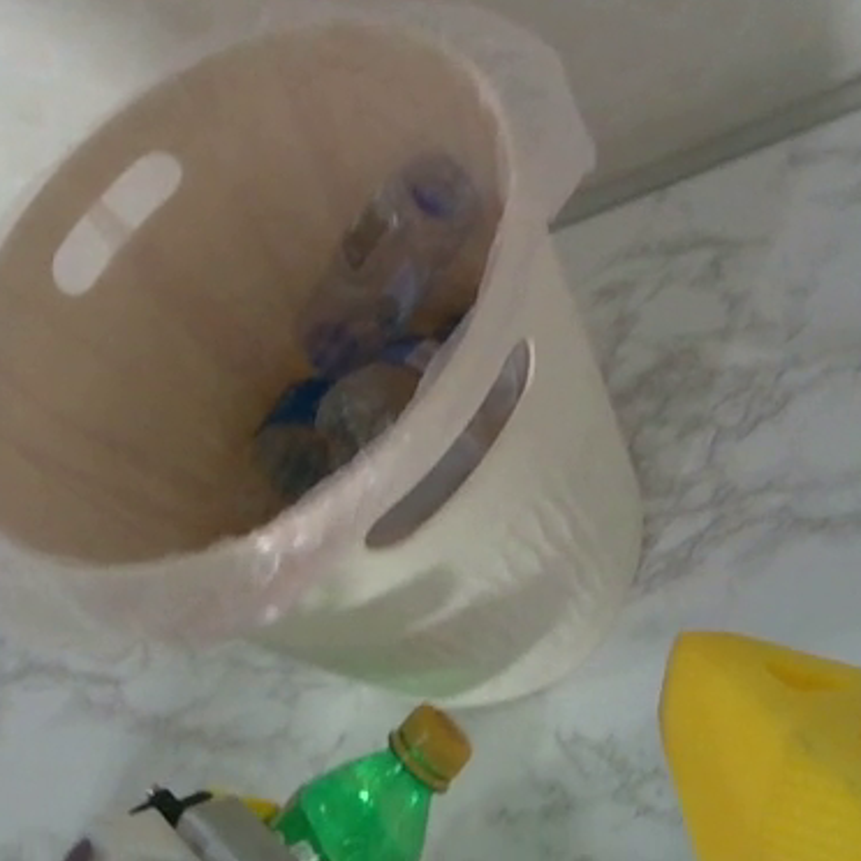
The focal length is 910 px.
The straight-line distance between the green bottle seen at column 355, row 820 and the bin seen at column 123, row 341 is 255 mm.
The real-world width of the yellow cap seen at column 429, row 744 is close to 30 mm.
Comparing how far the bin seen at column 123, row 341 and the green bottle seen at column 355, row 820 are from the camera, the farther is the bin.
